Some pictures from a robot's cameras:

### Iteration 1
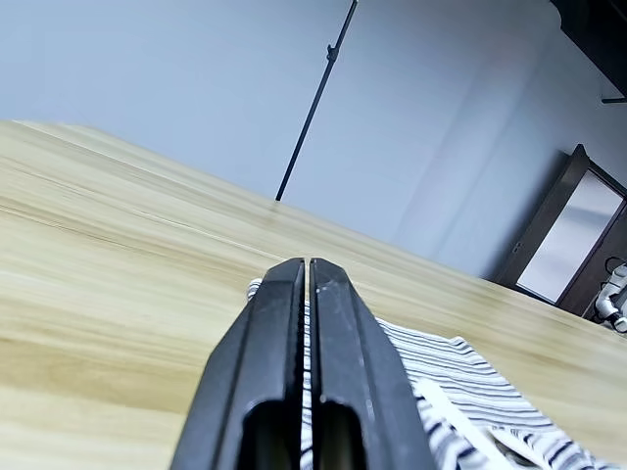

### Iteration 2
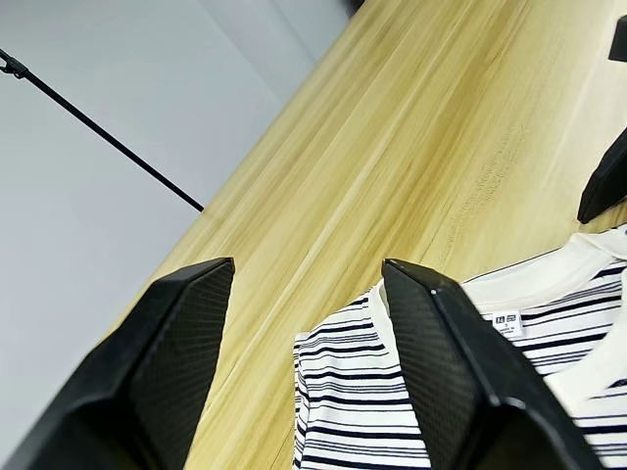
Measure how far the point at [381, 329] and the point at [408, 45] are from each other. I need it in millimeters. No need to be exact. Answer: 616 mm
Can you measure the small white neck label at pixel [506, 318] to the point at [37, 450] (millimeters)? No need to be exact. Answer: 227 mm
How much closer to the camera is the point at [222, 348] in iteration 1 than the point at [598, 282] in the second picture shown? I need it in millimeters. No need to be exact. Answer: 112 mm
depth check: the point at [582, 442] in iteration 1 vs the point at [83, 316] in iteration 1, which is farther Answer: The point at [582, 442] in iteration 1
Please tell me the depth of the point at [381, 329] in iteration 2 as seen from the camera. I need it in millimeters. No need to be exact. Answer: 254 mm
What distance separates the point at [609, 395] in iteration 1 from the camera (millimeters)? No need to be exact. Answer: 403 mm
